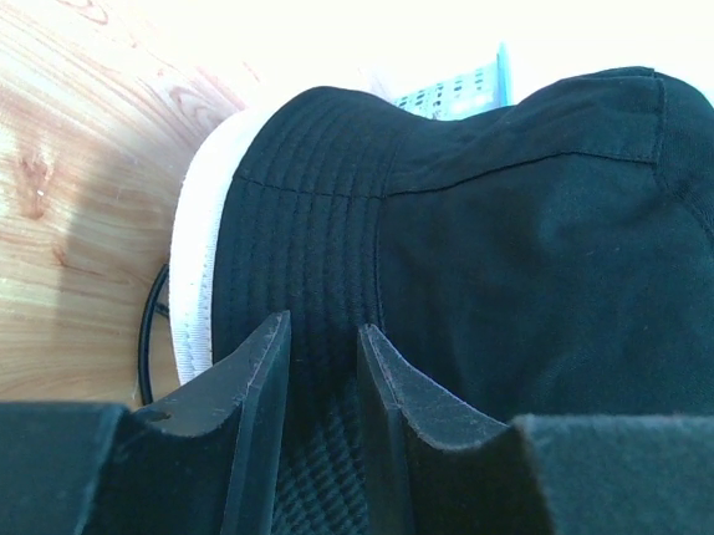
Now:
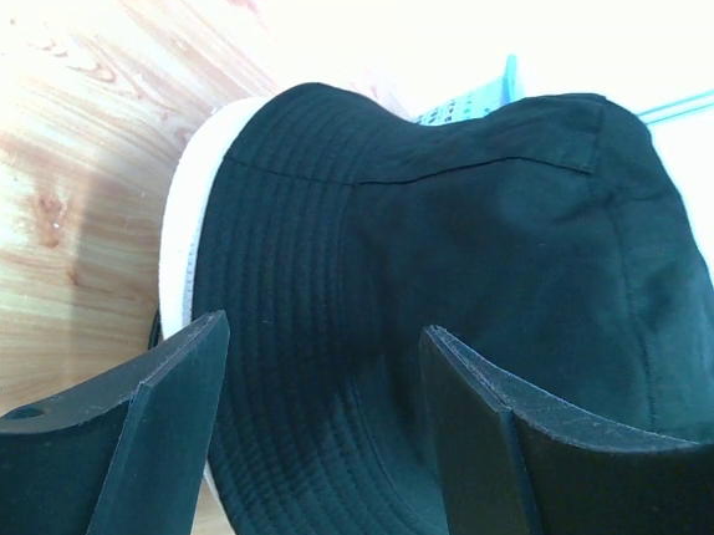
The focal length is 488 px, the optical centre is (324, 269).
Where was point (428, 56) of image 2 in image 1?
[411, 35]
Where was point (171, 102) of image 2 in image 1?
[168, 57]
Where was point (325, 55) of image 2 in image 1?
[316, 21]
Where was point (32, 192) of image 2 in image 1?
[13, 150]
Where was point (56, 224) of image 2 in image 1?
[40, 191]
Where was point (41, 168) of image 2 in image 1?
[23, 121]
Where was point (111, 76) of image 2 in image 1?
[103, 17]
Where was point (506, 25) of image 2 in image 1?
[493, 11]
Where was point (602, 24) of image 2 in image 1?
[583, 21]
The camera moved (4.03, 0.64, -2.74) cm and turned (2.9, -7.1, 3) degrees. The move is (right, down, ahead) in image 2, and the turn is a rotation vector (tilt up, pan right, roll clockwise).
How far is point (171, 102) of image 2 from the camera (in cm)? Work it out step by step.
In image 1: (168, 57)
Lens distortion: small
Corrected for the turn = (168, 57) rotated by (-2.9, 7.1, -3) degrees = (225, 98)
Parallax in x = 225 - 171 = 54 px
Pixels from centre = 225 - 324 = -99 px
Depth = (focal length * move right - pixels from centre * move ahead) / parallax = (488 * 4.03 - (-99) * (-2.74)) / 54 = (1966.64 - 271.26) / 54 = 1695.38 / 54 = 31.4 cm
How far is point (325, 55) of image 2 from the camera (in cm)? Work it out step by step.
In image 1: (316, 21)
Lens distortion: small
Corrected for the turn = (316, 21) rotated by (-2.9, 7.1, -3) degrees = (364, 50)
Parallax in x = 364 - 325 = 39 px
Pixels from centre = 364 - 324 = 40 px
Depth = (focal length * move right - pixels from centre * move ahead) / parallax = (488 * 4.03 - 40 * (-2.74)) / 39 = (1966.64 - (-109.6)) / 39 = 2076.24 / 39 = 53.2 cm
